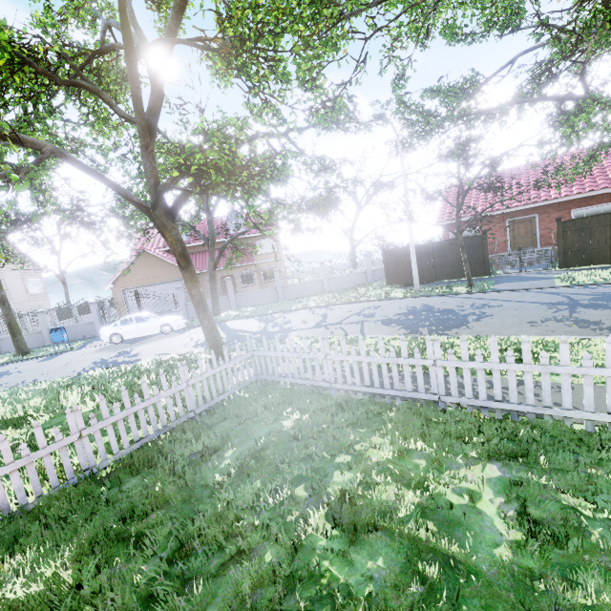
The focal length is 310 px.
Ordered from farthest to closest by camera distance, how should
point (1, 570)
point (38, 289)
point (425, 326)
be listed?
point (38, 289) > point (425, 326) > point (1, 570)

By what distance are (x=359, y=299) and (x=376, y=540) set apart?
1544 centimetres

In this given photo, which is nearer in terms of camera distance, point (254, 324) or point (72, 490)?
point (72, 490)

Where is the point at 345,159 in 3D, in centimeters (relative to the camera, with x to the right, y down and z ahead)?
(81, -297, 622)

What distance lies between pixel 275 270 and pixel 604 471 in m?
21.6

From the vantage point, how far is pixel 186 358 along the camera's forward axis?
10930 millimetres

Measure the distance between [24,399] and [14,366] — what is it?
32.1 ft

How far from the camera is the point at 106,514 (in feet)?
11.2

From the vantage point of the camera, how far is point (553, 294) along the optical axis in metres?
11.4

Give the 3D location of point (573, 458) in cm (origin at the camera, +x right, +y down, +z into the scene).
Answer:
(295, 169, 337)

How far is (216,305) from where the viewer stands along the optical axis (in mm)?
20688

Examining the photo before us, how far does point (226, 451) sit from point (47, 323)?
24136 millimetres

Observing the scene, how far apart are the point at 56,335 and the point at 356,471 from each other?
2109 cm

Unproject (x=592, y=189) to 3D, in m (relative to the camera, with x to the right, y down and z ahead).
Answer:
(16.65, -6.73, 17.73)

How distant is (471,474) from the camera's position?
3.34m

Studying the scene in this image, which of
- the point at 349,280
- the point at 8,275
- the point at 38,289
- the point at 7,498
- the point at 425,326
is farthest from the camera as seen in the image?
the point at 38,289

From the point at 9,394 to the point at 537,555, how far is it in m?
13.3

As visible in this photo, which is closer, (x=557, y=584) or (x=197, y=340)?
(x=557, y=584)

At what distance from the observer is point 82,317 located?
104ft

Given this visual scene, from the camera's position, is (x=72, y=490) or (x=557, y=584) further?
(x=72, y=490)

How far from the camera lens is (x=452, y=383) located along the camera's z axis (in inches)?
182

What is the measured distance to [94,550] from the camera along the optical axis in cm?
293

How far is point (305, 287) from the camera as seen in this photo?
24.2 metres
